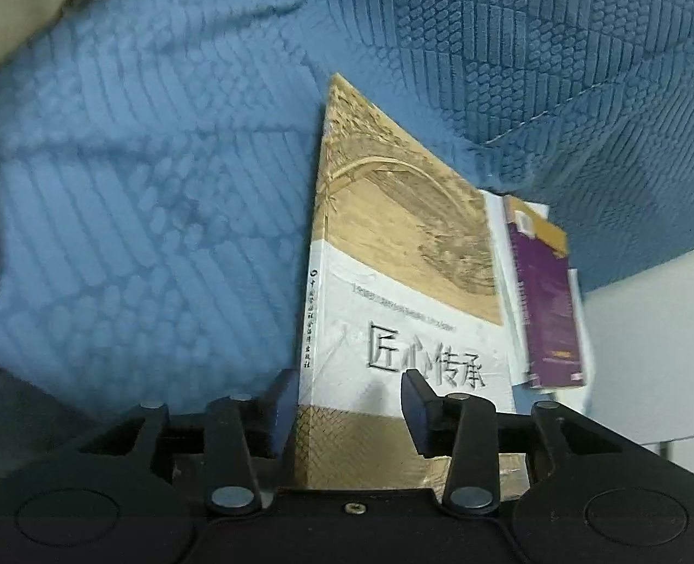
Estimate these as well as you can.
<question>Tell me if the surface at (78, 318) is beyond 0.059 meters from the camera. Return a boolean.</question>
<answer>true</answer>
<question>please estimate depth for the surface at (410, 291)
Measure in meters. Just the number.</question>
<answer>0.24</answer>
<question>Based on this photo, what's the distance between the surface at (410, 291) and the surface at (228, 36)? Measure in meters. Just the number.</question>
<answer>0.19</answer>
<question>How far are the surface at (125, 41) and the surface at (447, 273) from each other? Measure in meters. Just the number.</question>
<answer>0.24</answer>
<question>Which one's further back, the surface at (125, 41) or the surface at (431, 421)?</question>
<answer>surface at (125, 41)</answer>
